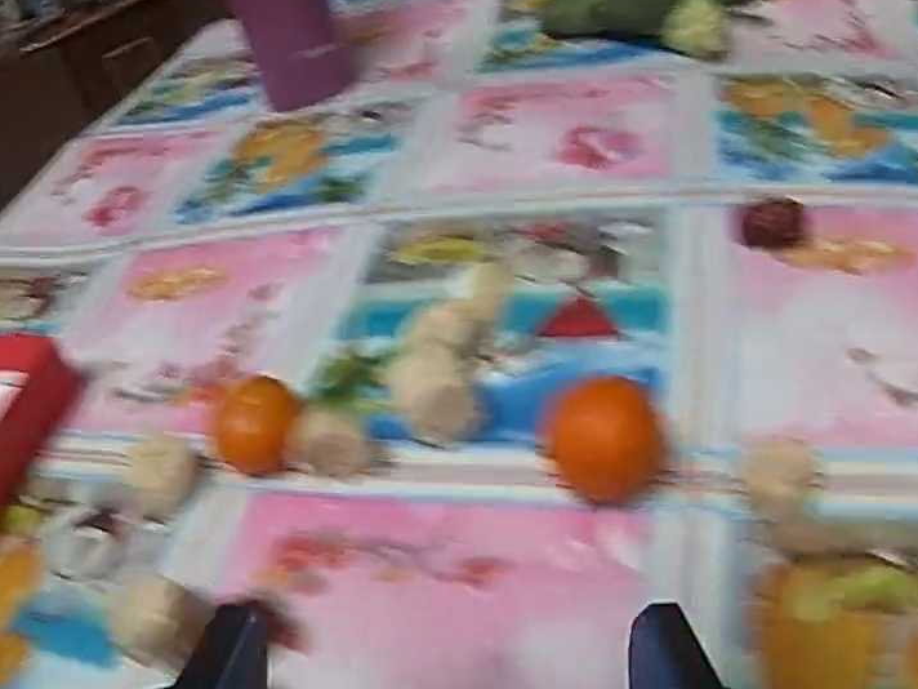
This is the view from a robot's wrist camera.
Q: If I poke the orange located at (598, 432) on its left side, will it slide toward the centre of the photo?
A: no
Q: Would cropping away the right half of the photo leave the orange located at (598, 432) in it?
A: no
